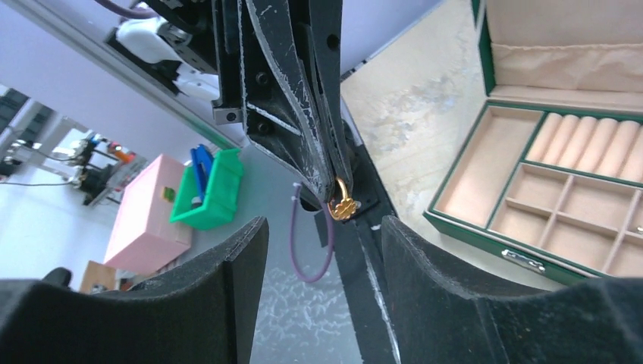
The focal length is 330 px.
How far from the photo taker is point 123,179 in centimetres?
139.3

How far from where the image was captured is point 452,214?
382 mm

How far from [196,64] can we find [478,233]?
0.324 metres

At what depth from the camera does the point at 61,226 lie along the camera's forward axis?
89.62 inches

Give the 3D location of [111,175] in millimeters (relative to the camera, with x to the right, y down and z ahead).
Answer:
(-943, -52, 1426)

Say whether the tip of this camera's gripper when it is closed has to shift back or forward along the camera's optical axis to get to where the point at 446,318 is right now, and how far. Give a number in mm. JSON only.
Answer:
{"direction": "back", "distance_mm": 84}

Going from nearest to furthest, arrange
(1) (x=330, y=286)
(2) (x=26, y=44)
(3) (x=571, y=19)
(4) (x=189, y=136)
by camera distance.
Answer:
(3) (x=571, y=19) < (1) (x=330, y=286) < (2) (x=26, y=44) < (4) (x=189, y=136)

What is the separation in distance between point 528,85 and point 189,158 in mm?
816

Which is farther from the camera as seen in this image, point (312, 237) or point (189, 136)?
point (189, 136)

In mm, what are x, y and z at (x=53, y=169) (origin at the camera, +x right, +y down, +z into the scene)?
(-1148, -75, 1362)

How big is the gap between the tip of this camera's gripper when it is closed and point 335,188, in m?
0.018

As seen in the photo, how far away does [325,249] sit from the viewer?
20.32 inches

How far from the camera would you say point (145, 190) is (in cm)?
76.7

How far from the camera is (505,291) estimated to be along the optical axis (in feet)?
0.207

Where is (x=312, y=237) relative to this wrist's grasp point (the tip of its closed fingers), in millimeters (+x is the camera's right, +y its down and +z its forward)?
(-23, 68, 394)

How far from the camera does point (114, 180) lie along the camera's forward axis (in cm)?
140.3

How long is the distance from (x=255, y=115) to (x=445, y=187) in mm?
266

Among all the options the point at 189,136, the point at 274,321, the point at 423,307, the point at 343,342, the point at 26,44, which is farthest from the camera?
the point at 189,136

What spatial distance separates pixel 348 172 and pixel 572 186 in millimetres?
275

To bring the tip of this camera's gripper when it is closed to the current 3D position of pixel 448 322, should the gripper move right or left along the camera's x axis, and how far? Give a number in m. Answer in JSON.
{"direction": "right", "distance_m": 0.026}

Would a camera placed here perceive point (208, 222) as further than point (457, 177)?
Yes

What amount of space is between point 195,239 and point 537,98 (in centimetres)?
69.3

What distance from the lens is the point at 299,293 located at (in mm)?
507

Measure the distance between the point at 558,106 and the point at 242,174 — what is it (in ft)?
1.975

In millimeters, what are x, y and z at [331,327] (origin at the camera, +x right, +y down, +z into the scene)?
(6, 192, 449)

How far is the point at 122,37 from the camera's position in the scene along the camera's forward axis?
41.8 cm

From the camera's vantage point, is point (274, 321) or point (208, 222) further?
point (208, 222)
